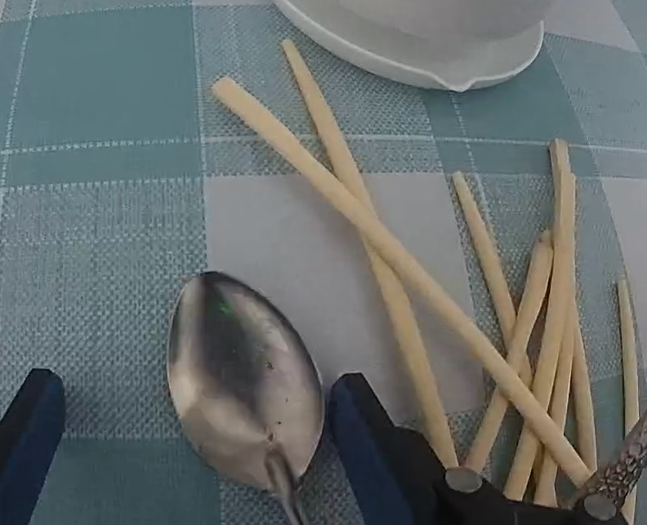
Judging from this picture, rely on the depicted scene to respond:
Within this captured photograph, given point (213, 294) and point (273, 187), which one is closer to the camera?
point (213, 294)

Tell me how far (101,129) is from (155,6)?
0.179ft

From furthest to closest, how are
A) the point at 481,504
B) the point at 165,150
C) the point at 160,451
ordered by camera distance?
the point at 165,150 > the point at 160,451 > the point at 481,504

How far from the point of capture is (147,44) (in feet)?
0.482

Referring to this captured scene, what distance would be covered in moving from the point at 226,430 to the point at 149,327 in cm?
3.6

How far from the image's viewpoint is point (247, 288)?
118 millimetres

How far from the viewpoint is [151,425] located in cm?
11.3

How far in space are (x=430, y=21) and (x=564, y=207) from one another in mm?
71

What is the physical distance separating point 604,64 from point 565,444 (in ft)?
0.554

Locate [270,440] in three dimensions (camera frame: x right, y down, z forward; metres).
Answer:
(-0.010, 0.039, 0.105)

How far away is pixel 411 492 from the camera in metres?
0.080

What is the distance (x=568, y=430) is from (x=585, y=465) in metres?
0.014

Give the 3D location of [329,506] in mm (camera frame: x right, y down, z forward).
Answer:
(4, 61, 117)

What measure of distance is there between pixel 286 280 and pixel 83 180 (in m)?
0.063

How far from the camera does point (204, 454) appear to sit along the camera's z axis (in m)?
0.105

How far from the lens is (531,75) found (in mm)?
180

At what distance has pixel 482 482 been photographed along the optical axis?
8.2 cm

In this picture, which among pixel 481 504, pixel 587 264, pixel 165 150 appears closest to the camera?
pixel 481 504

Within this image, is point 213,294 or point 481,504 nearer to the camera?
point 481,504

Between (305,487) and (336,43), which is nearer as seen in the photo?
(305,487)

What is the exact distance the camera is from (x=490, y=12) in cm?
12.8

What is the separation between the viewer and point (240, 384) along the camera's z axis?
106 millimetres

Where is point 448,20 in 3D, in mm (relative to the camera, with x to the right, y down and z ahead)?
(40, -68, 131)
